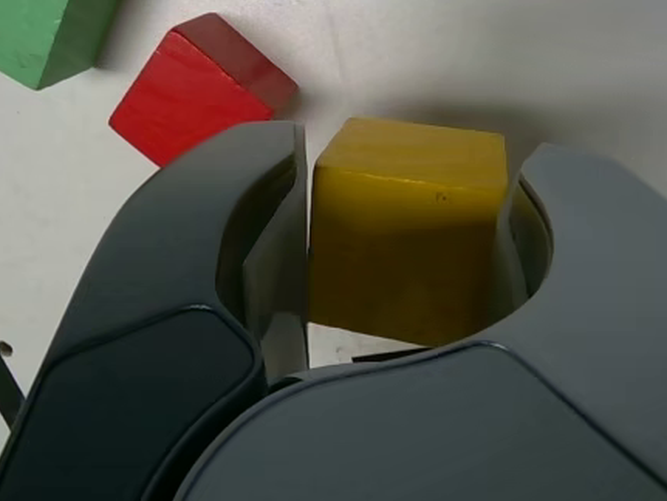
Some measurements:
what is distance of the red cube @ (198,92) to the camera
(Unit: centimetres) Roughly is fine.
It's roughly 18 cm from the lens.
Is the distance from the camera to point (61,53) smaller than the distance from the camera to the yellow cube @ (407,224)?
no
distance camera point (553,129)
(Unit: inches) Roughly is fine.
Looks like 8 in.
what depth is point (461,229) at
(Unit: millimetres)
About 113 mm.
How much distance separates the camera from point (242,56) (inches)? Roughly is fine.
Roughly 8 in from the viewpoint.
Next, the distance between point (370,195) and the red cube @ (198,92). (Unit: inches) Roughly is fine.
About 4 in.
